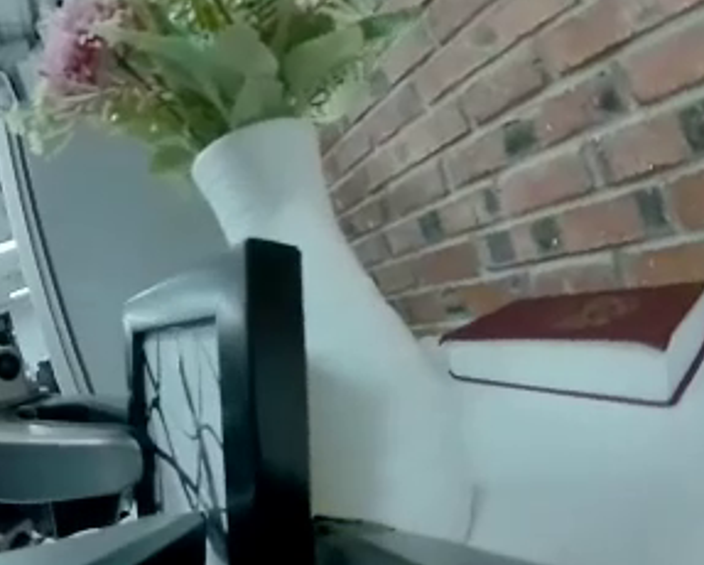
Pixel (187, 146) has a depth from the camera of 142 mm.
A straight line from pixel (114, 35) to pixel (160, 207) would be 733 mm long.
In the depth comparison of pixel (114, 35) and pixel (160, 207), the closer one is pixel (114, 35).
Weighing pixel (148, 413) against pixel (266, 266) for camera distance, the nearer is pixel (266, 266).
